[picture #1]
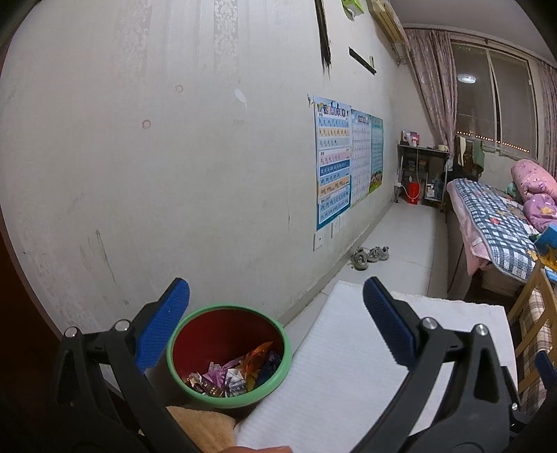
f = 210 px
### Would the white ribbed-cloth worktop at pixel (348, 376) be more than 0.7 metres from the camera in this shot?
No.

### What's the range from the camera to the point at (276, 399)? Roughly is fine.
0.26 metres.

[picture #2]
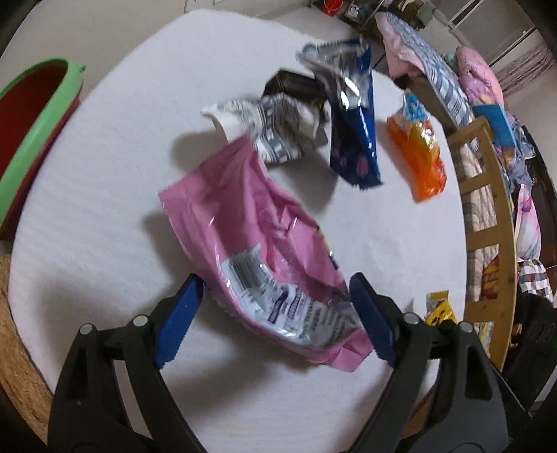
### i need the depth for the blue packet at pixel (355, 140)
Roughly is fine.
0.13 metres.

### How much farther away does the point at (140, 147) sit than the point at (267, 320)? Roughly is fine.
0.04 metres.

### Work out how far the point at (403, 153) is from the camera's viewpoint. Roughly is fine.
0.23 metres.

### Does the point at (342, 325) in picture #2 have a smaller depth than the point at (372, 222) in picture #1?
Yes.

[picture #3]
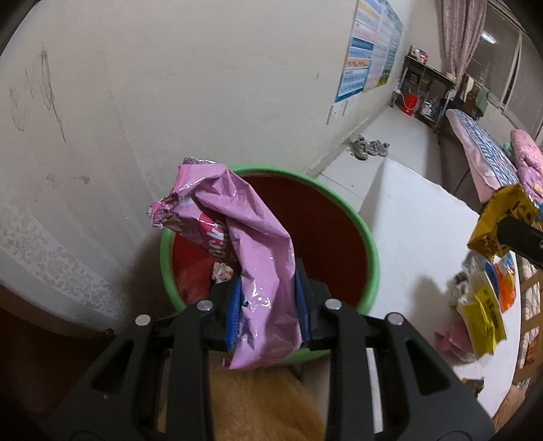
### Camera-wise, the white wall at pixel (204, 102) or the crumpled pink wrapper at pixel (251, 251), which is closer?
The crumpled pink wrapper.

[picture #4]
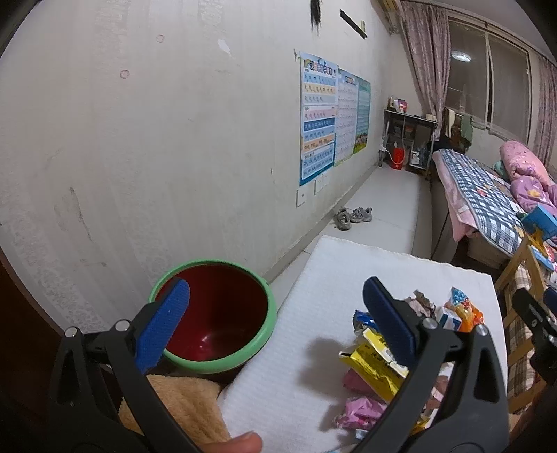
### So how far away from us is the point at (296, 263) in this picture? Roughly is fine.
1.09 metres.

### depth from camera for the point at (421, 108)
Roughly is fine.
2.05 metres.

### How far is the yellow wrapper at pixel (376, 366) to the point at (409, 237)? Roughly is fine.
1.28 metres.

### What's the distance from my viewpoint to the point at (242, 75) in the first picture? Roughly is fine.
0.49 metres.

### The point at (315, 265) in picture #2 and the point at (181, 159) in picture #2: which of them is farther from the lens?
The point at (181, 159) in picture #2.

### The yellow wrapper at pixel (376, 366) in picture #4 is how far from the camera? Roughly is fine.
0.20 metres.

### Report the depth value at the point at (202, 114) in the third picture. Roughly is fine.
0.30 metres.

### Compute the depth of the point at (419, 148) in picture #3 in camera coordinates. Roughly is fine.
1.40 metres.

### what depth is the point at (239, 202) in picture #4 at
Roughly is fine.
0.66 metres.

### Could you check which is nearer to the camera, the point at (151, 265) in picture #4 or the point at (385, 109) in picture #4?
The point at (151, 265) in picture #4.

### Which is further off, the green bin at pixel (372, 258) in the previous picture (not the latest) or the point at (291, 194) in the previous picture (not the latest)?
The point at (291, 194) in the previous picture (not the latest).

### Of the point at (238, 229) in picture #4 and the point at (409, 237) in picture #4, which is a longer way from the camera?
The point at (409, 237) in picture #4.

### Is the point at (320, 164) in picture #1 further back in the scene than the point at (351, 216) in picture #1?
No.

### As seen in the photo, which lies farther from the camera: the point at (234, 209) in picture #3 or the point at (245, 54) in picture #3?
The point at (245, 54) in picture #3.

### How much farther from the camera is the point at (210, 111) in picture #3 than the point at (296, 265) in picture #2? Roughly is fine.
0.20 metres.

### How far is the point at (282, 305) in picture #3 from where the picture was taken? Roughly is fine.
0.10 metres.

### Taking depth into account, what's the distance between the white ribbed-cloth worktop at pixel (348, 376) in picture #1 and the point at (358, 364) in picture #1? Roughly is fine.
0.03 metres.

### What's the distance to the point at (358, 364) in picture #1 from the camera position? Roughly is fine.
0.31 metres.

